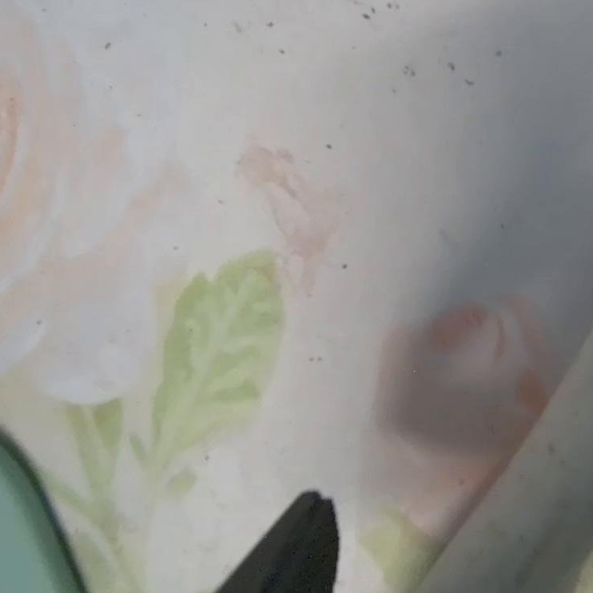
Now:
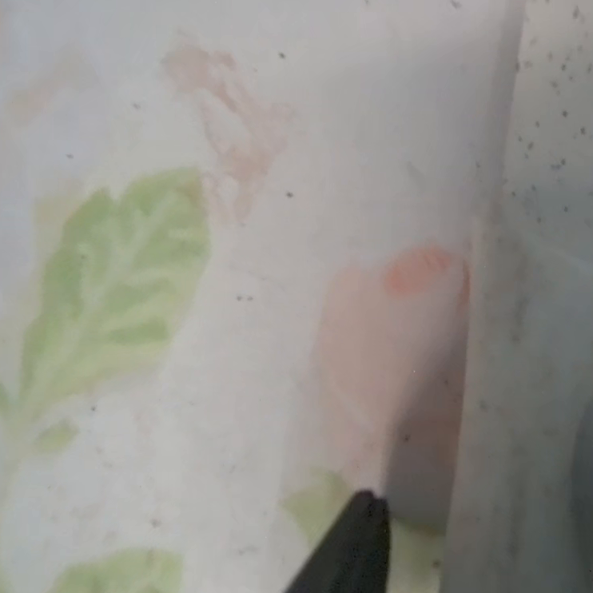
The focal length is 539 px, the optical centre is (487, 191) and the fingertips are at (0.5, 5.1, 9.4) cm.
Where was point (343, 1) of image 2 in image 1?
[373, 93]
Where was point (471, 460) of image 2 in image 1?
[517, 485]
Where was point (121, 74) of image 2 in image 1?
[208, 177]
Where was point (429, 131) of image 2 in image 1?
[458, 200]
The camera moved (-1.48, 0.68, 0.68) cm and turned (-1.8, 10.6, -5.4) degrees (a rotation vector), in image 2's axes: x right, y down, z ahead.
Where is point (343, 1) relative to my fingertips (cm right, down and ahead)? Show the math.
Match in image 1: (373, 93)
Lens distortion: small
Corrected for the turn = (373, 93) rotated by (1.8, -10.6, 5.4) degrees = (274, 53)
Disparity in x = 274 - 343 = -69 px
Pixels from centre = 274 - 487 = -213 px
Depth = (focal length * move right - pixels from centre * move ahead) / disparity = (539 * (-1.48) - (-213) * 0.68) / (-69) = (-797.72 - (-144.84)) / (-69) = -652.88 / (-69) = 9.5 cm
Right of the camera ~ -2.5 cm
Down from the camera ~ -3.1 cm
Offset = (right, down, depth) - fingertips = (-2.5, -3.1, 9.5) - (0.5, 5.1, 9.4) = (-3.0, -8.2, 0.1) cm
Between the fingers? no
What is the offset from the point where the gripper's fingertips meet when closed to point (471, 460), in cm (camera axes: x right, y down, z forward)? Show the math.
Match in image 1: (517, 485)
Lens distortion: small
Corrected for the turn = (517, 485) rotated by (1.8, -10.6, 5.4) degrees = (390, 463)
Disparity in x = 390 - 471 = -81 px
Pixels from centre = 390 - 487 = -97 px
Depth = (focal length * move right - pixels from centre * move ahead) / disparity = (539 * (-1.48) - (-97) * 0.68) / (-81) = (-797.72 - (-65.96)) / (-81) = -731.76 / (-81) = 9.0 cm
Right of the camera ~ -0.3 cm
Down from the camera ~ 4.2 cm
Offset = (right, down, depth) - fingertips = (-0.3, 4.2, 9.0) - (0.5, 5.1, 9.4) = (-0.8, -0.9, -0.4) cm
Between the fingers? yes
